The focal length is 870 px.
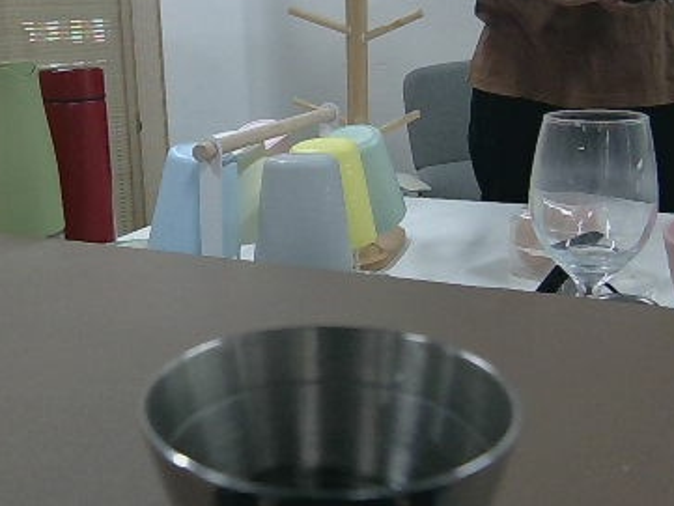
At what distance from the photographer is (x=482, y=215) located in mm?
1147

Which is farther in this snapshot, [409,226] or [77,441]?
[409,226]

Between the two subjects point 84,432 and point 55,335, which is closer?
point 84,432

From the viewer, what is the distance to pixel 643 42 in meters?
1.37

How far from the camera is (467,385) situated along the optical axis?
12.2 cm

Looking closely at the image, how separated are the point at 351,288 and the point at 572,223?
14.2 centimetres

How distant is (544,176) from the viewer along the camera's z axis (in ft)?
1.83

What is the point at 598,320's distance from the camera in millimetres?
466

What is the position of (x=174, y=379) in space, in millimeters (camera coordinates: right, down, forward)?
(-21, 17, 113)

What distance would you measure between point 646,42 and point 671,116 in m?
0.13

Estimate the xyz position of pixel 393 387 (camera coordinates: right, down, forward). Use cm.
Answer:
(0.8, 2.0, 13.2)

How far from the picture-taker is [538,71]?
4.669 ft

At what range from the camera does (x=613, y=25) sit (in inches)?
53.76

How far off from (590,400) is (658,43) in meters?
1.14

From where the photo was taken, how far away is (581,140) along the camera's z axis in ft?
1.75

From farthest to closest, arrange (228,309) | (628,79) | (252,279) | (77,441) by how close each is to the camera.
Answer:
1. (628,79)
2. (252,279)
3. (228,309)
4. (77,441)

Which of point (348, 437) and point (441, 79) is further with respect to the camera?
point (441, 79)

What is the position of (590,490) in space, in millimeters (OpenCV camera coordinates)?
(85, 80, 310)

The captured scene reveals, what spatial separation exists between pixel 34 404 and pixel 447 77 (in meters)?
1.84

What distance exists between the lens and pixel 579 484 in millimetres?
312

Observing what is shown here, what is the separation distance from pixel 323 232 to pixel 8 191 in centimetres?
28.2

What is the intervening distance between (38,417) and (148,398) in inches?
10.97

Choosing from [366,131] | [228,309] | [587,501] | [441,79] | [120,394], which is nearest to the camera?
[587,501]
